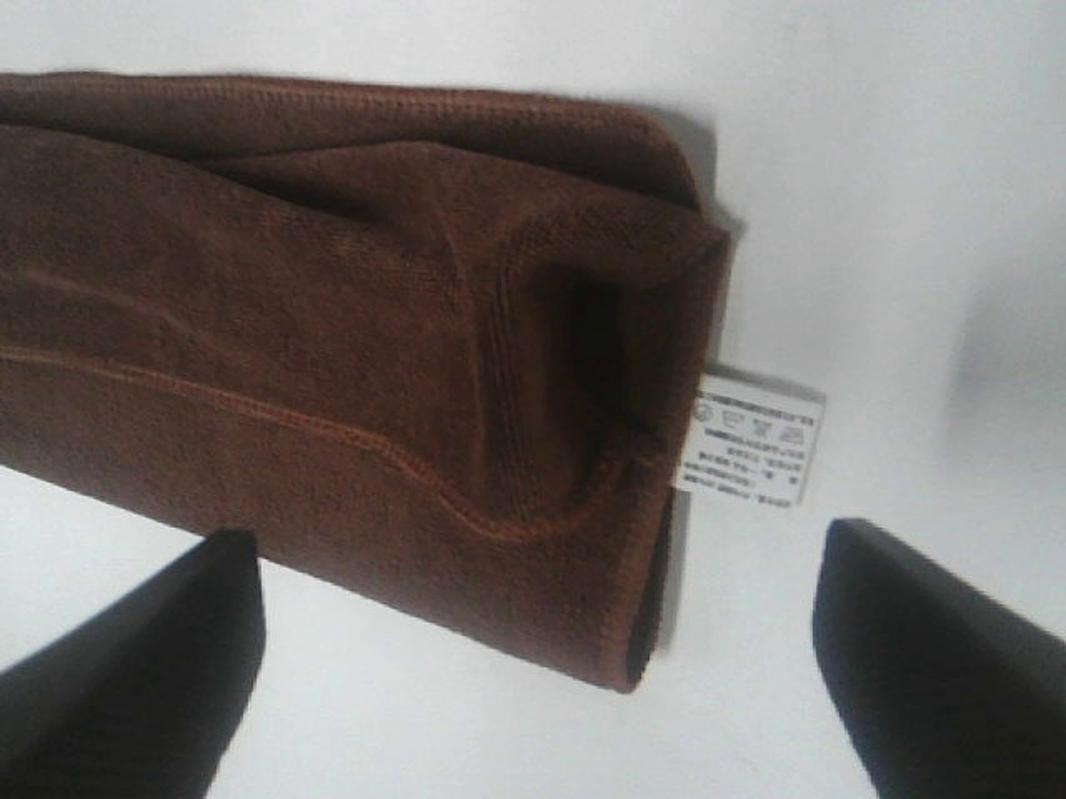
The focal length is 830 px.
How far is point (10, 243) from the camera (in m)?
0.24
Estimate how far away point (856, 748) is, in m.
0.11
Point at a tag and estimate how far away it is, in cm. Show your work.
Position in the image: (748, 436)
Edges: (692, 423), (812, 453)
Size in pixels = √((812 − 692)² + (453 − 423)²) = 124 px
True size ≈ 2.5 cm
Depth = focal length × true size ÷ size in pixels = 830 × 2.5 ÷ 124 = 16.7 cm
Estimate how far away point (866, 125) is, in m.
0.15
